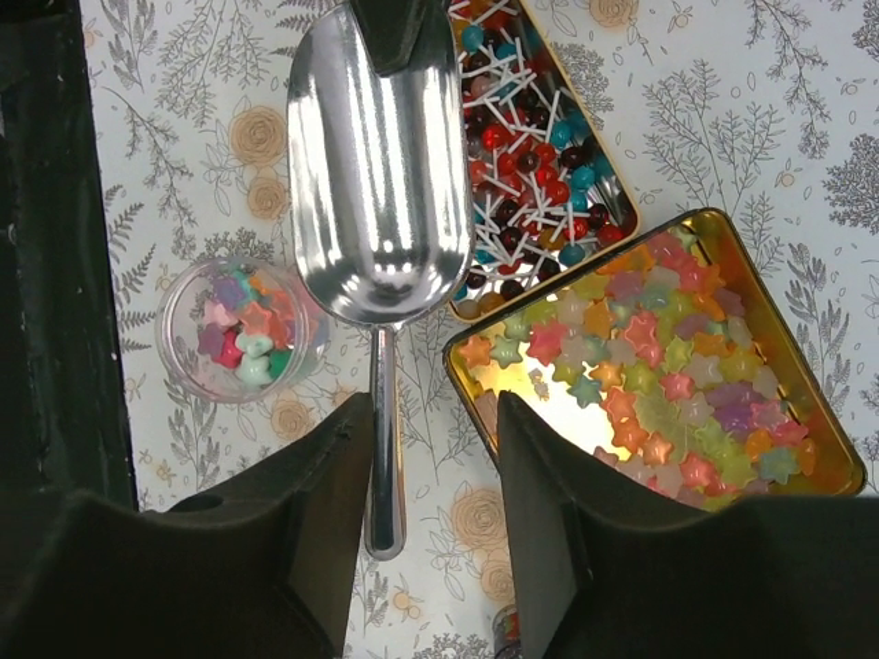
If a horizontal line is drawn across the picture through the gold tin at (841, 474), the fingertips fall above it.
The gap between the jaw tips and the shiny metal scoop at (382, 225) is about 5.8 cm.
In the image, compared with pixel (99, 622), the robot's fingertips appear higher.
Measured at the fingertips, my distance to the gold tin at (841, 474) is 27.1 cm.
